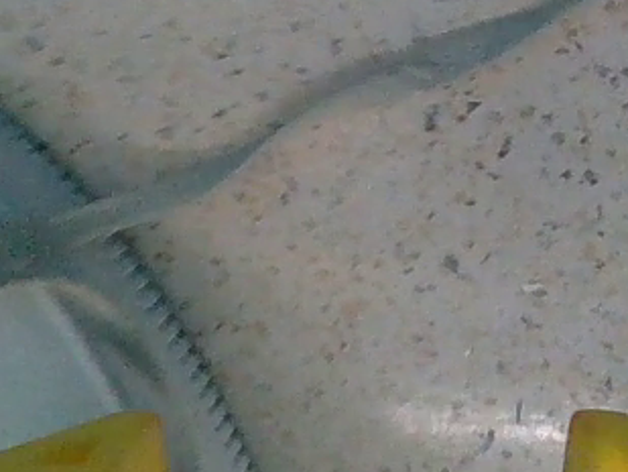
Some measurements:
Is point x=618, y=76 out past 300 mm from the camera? Nope
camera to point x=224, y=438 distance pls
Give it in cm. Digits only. 20.5
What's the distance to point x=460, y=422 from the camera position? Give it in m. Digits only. 0.186
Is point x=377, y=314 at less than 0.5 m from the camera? Yep
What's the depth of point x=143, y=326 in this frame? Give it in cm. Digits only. 18.5
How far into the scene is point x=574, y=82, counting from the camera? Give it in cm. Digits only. 15.2
